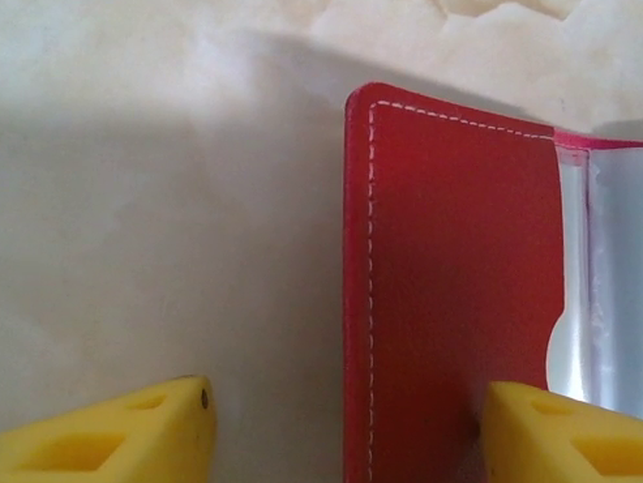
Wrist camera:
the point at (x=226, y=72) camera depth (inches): 3.8
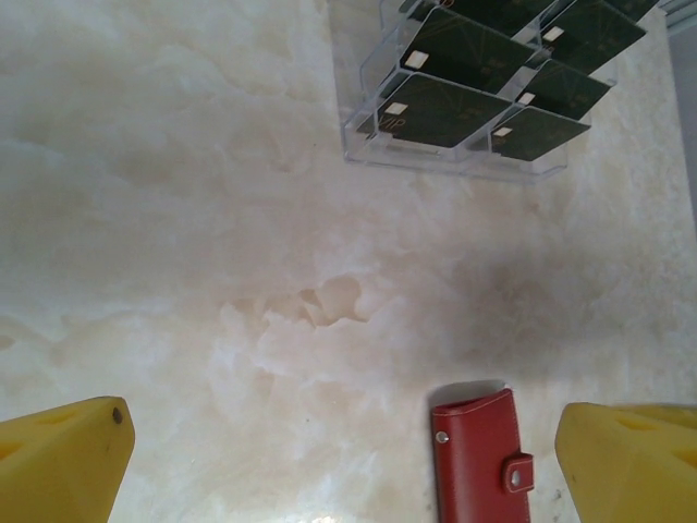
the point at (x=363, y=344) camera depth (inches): 9.6
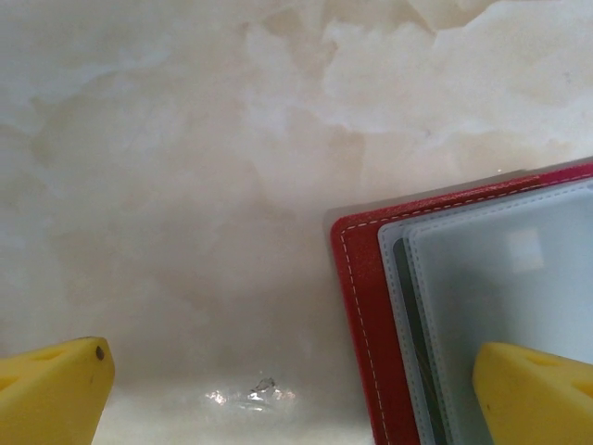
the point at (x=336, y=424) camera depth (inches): 4.2
